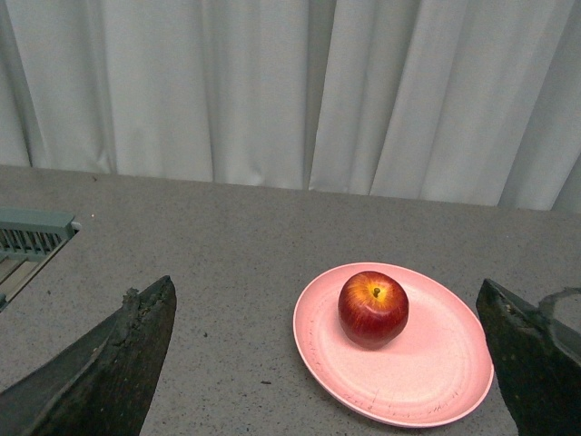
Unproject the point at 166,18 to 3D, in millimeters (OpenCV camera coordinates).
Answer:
(-208, -346, 606)

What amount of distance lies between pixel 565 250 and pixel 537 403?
2.288 ft

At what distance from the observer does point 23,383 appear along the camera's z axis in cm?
6.2

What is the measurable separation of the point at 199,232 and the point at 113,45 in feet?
1.193

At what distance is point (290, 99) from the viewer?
661 millimetres

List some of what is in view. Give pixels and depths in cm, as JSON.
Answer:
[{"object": "greenish slatted grille", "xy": [32, 237], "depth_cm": 60.3}]

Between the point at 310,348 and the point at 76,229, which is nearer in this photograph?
the point at 310,348

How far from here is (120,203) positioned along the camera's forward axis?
0.678 m

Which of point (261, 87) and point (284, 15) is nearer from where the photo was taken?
point (284, 15)

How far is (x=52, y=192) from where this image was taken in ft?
2.290

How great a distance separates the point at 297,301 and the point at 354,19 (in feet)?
1.475

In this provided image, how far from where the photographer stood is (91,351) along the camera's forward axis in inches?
2.71

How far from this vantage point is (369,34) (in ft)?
1.934

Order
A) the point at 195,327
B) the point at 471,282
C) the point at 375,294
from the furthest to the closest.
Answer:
the point at 471,282 > the point at 195,327 > the point at 375,294

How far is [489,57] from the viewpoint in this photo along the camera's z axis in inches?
23.35

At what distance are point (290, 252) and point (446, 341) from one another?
25.3cm

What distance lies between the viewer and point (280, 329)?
44.4cm

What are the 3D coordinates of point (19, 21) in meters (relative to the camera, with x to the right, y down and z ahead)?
(-0.463, -0.347, 0.617)
